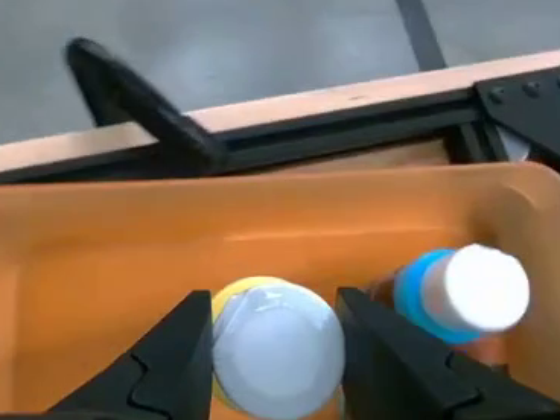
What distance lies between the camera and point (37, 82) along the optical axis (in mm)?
1164

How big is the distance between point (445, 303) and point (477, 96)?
0.505 feet

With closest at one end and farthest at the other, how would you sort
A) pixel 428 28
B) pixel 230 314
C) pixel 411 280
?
pixel 230 314
pixel 411 280
pixel 428 28

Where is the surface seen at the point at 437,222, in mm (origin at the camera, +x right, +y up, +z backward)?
(83, -7, -270)

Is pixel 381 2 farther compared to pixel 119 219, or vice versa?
pixel 381 2

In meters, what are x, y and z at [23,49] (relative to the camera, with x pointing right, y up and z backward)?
(-0.645, 0.404, -1.185)

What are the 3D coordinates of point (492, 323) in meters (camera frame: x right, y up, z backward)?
(0.065, -0.035, -0.156)

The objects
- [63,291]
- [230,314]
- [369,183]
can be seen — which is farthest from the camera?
[63,291]

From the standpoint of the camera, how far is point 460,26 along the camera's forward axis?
139.7cm

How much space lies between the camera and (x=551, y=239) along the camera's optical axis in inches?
8.81

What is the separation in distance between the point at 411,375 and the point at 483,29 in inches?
60.20

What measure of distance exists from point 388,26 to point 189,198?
50.63 inches

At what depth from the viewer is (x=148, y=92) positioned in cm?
22.3

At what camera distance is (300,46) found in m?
1.294

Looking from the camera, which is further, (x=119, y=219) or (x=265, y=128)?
(x=265, y=128)

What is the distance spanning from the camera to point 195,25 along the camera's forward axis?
1.270 meters

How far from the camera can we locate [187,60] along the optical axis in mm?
1236

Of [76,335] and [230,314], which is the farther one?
[76,335]

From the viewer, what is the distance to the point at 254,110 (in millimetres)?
271

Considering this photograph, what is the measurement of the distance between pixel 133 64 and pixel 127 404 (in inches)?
49.96

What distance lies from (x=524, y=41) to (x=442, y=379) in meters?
1.566

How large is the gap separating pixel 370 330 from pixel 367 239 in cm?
18.6

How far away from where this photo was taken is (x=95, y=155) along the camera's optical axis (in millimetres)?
240
